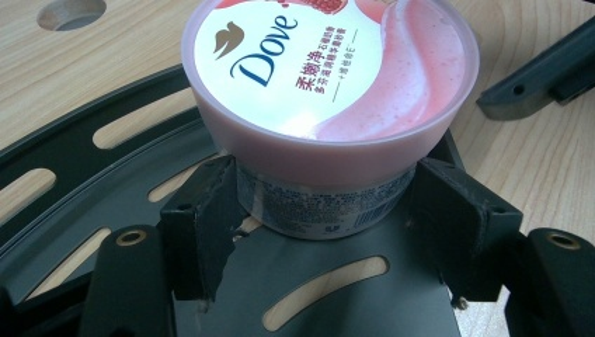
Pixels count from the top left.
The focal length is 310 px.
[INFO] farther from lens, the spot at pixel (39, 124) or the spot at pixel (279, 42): the spot at pixel (39, 124)
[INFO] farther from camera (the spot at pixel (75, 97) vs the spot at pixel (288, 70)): the spot at pixel (75, 97)
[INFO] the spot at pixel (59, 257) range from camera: 0.131m
